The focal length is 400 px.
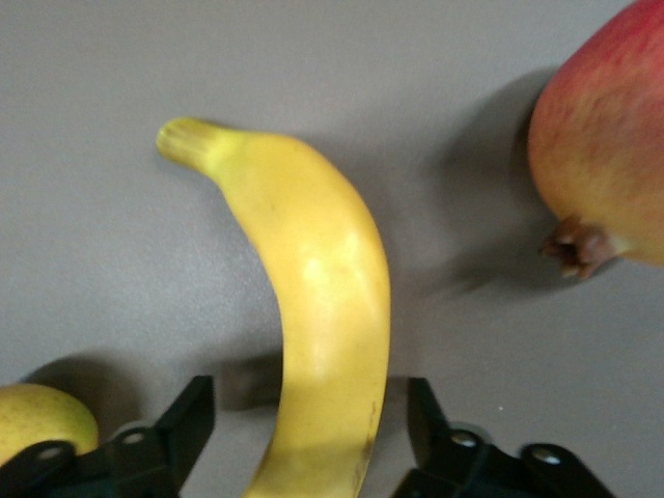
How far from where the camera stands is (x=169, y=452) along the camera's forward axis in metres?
0.116

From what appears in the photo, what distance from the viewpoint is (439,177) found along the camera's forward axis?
0.488 feet

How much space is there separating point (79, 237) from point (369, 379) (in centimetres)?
12.6

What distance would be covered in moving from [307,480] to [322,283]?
0.059 metres

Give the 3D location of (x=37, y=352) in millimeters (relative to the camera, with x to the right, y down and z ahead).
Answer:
(-121, 40, 162)

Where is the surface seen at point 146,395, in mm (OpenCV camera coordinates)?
(-76, 57, 161)

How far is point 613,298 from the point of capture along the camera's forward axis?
0.149 metres

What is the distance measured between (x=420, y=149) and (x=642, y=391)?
124 millimetres

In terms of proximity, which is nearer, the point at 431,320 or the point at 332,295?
the point at 332,295

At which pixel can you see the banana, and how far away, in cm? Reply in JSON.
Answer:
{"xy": [311, 301], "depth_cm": 11.8}

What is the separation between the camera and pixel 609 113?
9.2 cm

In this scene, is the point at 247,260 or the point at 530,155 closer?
the point at 530,155

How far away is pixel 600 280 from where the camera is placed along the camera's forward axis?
148 millimetres

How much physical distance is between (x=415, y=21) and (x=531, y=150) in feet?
0.221

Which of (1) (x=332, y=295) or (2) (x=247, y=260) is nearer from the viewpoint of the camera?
(1) (x=332, y=295)

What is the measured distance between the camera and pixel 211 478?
0.162 metres

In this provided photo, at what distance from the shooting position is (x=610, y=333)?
150mm

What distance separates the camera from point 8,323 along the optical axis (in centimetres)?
16.2
